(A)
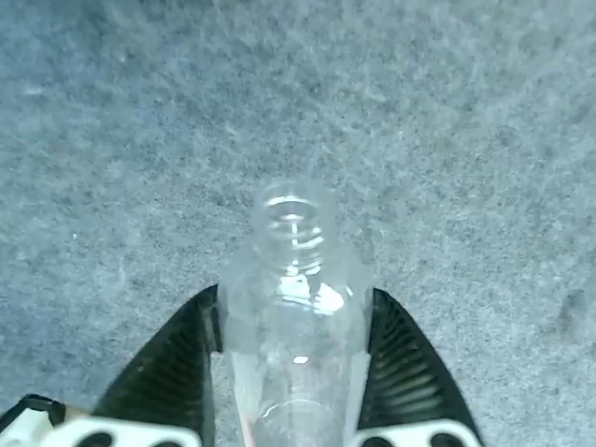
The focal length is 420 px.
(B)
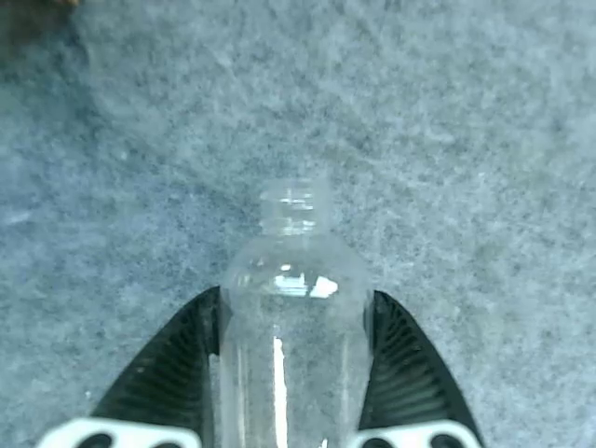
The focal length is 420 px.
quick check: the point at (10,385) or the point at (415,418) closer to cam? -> point at (415,418)
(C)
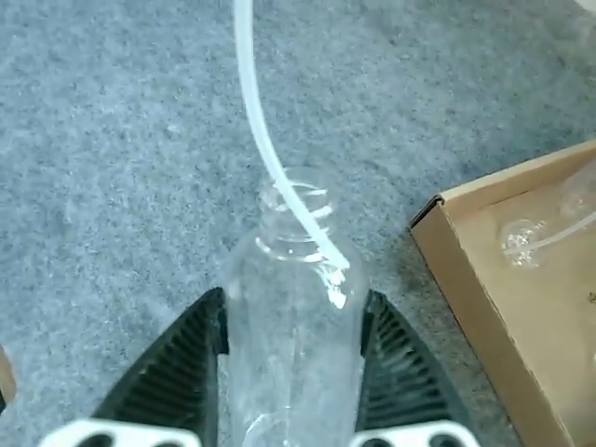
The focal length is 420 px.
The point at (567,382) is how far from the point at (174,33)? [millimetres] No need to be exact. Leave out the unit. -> 322
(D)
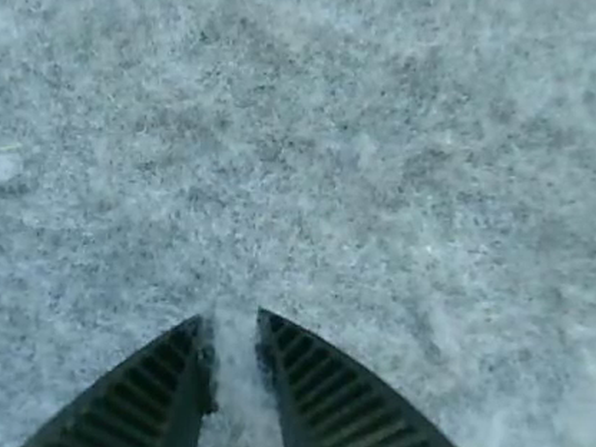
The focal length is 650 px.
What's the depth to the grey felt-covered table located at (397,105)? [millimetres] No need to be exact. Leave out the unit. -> 133
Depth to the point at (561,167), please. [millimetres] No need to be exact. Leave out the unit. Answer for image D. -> 132
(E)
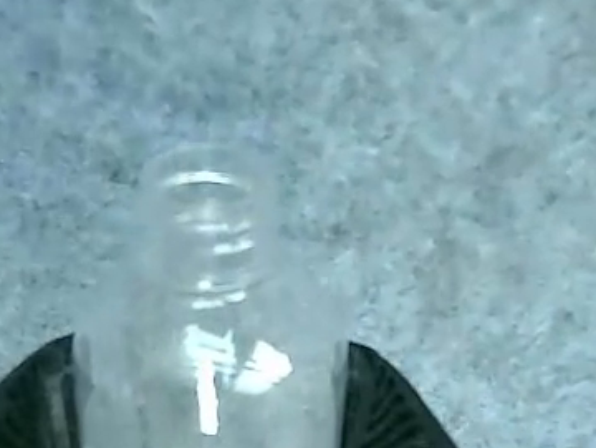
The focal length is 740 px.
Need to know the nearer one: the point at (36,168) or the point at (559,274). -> point at (36,168)
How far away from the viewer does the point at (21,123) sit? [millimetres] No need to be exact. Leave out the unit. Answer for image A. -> 157
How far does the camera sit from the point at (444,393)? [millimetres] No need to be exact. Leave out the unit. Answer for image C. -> 82
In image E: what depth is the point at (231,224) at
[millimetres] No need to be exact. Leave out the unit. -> 131
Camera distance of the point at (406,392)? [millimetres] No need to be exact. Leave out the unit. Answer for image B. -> 90
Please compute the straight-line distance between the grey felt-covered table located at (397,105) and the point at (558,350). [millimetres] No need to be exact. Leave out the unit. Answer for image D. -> 57
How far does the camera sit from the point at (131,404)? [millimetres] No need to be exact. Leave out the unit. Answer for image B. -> 82
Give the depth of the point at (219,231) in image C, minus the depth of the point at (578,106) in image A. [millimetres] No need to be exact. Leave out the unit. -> 60
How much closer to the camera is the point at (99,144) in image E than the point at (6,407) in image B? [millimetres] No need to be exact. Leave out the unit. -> 21
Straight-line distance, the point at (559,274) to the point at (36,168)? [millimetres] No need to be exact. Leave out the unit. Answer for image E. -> 101
